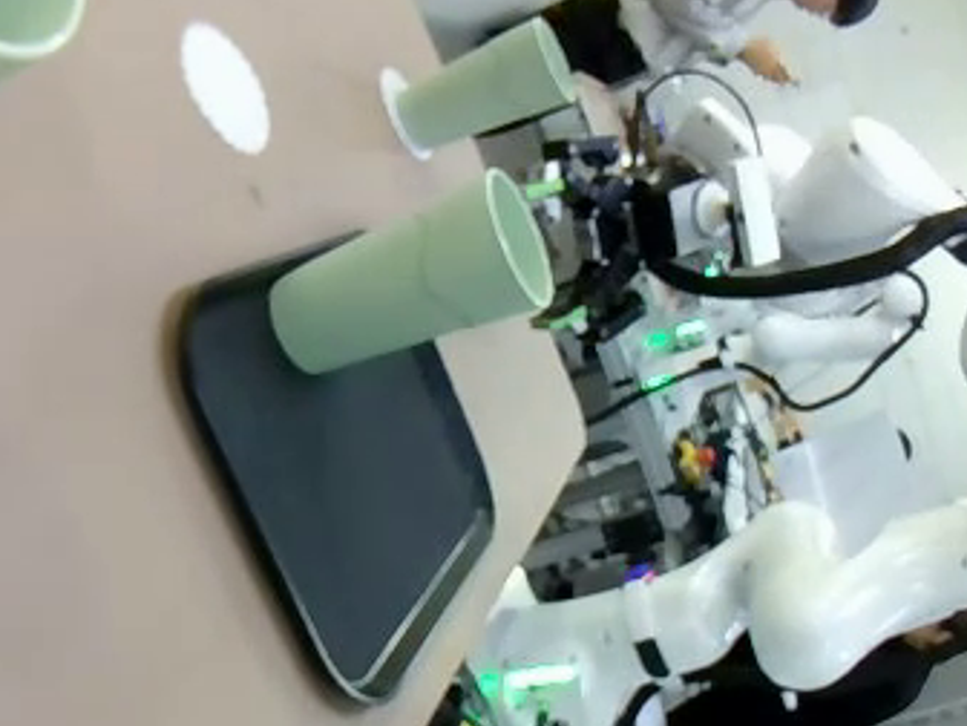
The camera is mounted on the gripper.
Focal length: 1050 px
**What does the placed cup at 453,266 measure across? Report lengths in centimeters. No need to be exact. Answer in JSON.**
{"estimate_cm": 7}

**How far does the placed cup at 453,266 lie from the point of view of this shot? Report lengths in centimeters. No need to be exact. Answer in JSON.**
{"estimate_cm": 57}

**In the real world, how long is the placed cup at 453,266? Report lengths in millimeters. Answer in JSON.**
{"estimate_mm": 172}

